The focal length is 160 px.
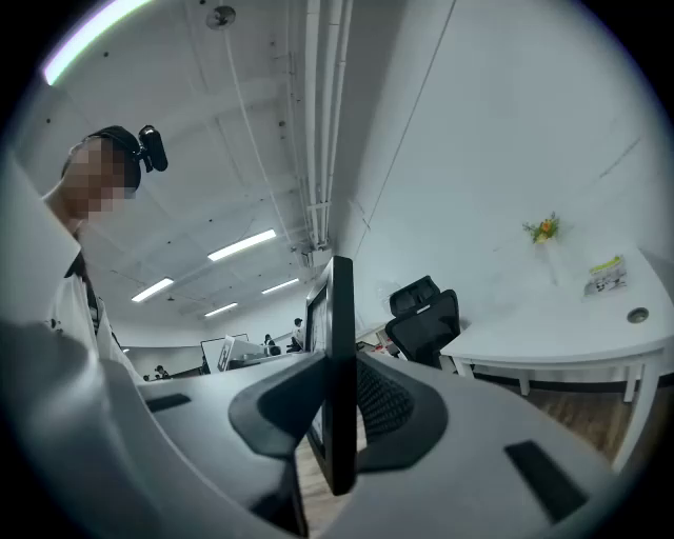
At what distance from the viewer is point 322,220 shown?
265.6 cm

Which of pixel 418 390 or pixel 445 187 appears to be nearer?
pixel 418 390

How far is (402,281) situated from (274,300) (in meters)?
4.699

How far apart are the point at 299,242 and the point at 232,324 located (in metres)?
3.854

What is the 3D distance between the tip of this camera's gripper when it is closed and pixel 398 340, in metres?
0.895

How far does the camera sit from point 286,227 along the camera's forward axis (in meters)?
3.397

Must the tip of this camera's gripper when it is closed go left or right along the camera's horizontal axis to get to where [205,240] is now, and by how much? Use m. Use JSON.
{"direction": "left", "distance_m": 2.596}

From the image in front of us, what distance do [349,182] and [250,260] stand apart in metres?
3.032

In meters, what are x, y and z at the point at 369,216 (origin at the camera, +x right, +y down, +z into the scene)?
(0.380, -0.706, 1.881)

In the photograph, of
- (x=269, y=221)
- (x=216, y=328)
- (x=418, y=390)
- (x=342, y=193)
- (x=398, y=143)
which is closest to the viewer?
(x=418, y=390)

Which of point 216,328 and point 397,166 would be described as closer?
point 397,166

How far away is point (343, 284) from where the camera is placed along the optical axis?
116 mm

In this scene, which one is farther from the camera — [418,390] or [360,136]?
[360,136]

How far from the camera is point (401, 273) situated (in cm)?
173.5

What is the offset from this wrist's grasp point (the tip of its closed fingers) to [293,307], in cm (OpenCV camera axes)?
(-152.8, 112.7, 513.2)

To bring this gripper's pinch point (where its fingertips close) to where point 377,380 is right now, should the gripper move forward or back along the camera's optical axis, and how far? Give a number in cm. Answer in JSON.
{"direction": "back", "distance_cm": 2.8}

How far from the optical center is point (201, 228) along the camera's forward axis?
7.587 feet

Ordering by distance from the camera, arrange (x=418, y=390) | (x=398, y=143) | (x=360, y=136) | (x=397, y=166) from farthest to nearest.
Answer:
(x=360, y=136) > (x=397, y=166) > (x=398, y=143) > (x=418, y=390)

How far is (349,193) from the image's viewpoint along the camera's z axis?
6.911 ft

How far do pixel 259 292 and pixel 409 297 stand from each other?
5.213 meters

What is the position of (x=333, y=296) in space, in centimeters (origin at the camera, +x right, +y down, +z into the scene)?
(-0.4, 1.6, 11.2)

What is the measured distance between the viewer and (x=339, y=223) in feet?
9.897

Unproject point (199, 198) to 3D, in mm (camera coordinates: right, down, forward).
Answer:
(-2153, -1165, 1863)

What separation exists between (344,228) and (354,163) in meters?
1.310

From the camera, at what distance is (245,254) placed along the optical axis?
11.166 feet

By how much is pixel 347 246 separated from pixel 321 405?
3156 millimetres

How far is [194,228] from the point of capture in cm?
221.8
